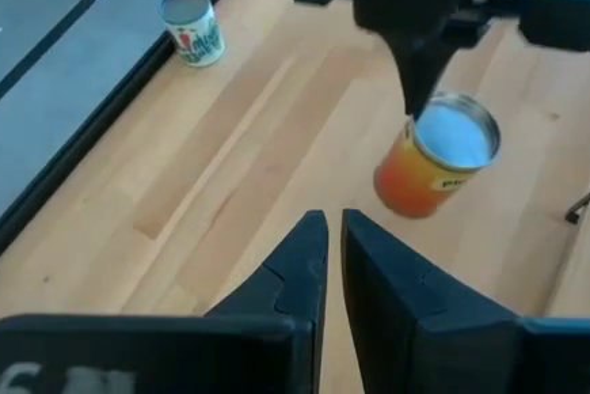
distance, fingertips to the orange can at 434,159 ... 22.2 cm
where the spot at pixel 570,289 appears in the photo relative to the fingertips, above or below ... below
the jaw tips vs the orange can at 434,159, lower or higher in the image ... lower
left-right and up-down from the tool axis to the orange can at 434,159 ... right: 9.2 cm and down: 5.5 cm
